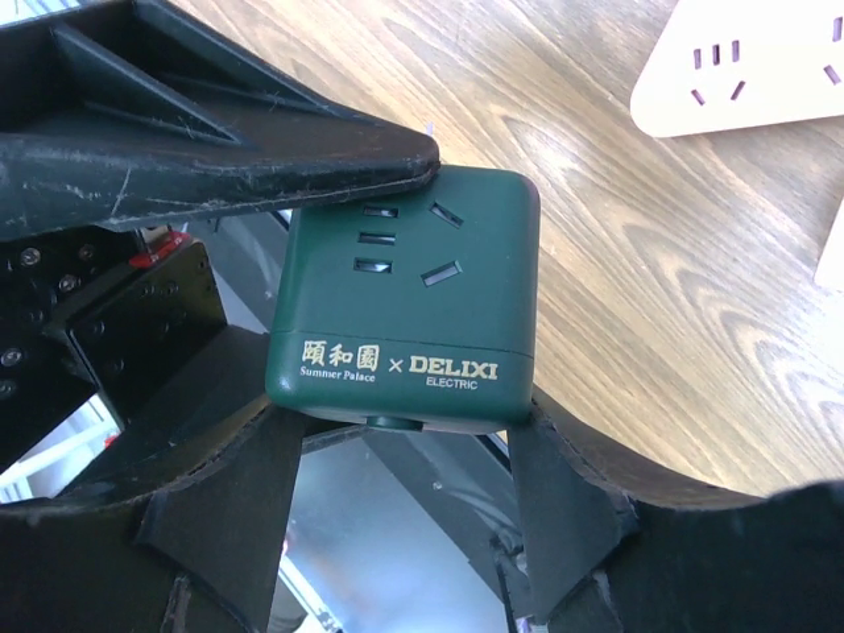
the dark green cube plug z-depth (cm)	10.9
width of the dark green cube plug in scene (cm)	5.6
